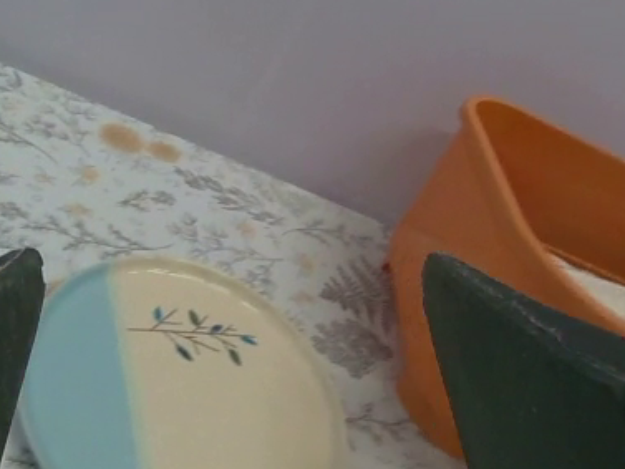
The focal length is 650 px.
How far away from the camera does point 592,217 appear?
65.1 cm

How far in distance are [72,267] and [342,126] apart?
0.30 metres

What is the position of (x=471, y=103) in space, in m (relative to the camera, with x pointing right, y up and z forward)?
(0.126, 0.105, 0.531)

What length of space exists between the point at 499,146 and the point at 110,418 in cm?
41.1

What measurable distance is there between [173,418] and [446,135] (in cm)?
38.2

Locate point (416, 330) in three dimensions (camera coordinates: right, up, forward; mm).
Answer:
(75, -69, 490)

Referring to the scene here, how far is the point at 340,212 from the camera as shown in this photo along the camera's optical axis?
647mm

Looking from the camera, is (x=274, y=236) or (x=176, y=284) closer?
(x=176, y=284)

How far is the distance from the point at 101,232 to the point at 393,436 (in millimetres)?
251

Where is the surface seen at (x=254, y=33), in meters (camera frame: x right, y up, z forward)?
(-0.050, 0.175, 0.555)

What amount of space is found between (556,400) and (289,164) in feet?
1.82

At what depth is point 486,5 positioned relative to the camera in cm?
54.7

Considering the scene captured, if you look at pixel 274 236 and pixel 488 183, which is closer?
pixel 488 183

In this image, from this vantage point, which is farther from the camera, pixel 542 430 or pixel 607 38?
pixel 607 38

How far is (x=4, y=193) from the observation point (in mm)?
442

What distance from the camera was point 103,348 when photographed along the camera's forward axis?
0.38 meters

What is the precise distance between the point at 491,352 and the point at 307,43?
0.48m

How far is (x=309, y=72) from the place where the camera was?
22.86 inches

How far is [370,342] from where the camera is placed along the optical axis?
0.53 meters

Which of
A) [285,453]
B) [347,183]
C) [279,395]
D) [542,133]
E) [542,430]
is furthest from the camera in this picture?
[347,183]

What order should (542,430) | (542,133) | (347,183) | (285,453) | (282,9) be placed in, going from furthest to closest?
(347,183), (542,133), (282,9), (285,453), (542,430)

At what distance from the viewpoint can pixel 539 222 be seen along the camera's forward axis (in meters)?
0.65

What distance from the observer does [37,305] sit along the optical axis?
0.14 m
